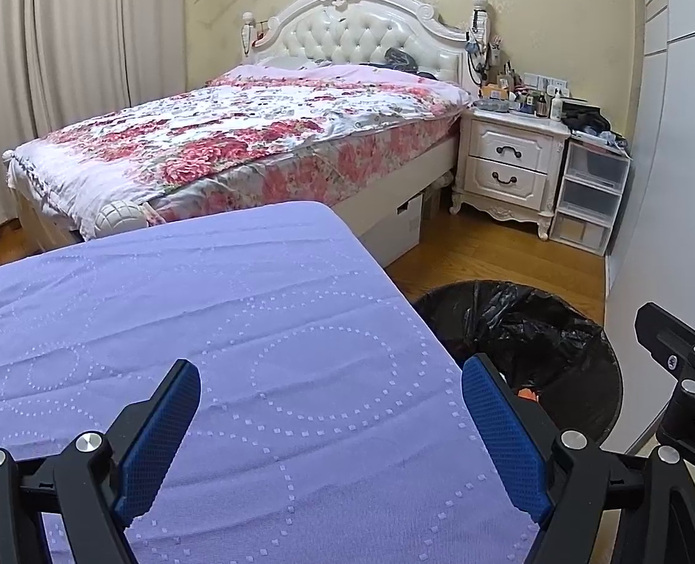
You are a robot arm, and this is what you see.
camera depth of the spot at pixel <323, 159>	93 cm
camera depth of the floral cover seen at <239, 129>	86 cm
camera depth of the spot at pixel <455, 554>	15 cm
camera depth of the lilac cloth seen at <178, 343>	28 cm
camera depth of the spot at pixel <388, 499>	18 cm
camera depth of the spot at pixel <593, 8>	126 cm
